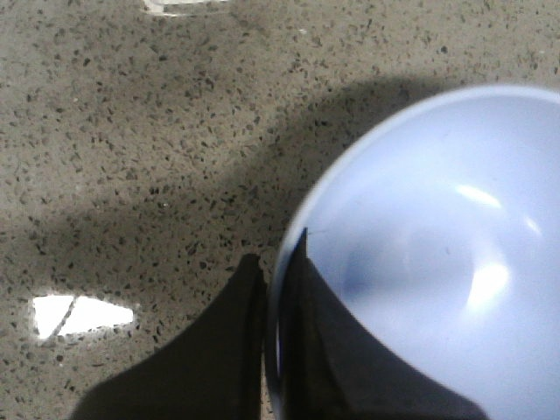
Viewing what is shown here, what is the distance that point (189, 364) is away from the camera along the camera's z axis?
2.47 inches

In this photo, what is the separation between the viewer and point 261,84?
16.2 centimetres

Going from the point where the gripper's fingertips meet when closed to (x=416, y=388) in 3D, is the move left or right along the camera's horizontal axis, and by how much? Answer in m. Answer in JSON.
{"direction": "right", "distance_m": 0.019}

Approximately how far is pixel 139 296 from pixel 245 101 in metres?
0.080

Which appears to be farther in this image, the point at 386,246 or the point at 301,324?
the point at 386,246

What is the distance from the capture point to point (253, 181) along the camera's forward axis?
0.162m

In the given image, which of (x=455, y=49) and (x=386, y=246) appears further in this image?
(x=455, y=49)

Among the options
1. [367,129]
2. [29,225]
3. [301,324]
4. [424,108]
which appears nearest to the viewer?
[301,324]

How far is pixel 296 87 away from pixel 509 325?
11.8 centimetres

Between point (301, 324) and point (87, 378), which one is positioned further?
point (87, 378)

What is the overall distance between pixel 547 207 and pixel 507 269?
0.026 m

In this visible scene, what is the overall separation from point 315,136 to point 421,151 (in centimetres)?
4.1

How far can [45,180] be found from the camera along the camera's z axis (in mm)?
147

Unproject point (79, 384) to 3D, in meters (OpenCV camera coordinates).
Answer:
(-0.069, 0.066, 0.150)

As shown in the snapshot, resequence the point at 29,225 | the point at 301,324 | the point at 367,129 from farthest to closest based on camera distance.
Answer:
the point at 367,129 → the point at 29,225 → the point at 301,324

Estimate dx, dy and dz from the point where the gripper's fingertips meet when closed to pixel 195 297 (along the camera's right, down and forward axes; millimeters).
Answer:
(-31, 5, 42)

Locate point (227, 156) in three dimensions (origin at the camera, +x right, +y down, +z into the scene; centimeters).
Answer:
(-1.9, -1.3, 16.0)

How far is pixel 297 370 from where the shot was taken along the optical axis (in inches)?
2.94

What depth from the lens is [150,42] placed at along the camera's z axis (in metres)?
0.153

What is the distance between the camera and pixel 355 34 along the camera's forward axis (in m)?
0.169

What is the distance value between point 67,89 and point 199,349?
0.116 m

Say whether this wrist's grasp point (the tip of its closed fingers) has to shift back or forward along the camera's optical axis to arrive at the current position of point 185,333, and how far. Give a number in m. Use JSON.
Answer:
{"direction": "back", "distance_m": 0.044}

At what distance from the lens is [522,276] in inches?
6.28

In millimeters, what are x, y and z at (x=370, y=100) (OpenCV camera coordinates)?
(36, -36, 171)

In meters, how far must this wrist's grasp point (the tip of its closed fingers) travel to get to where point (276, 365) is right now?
0.014

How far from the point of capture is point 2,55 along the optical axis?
144 mm
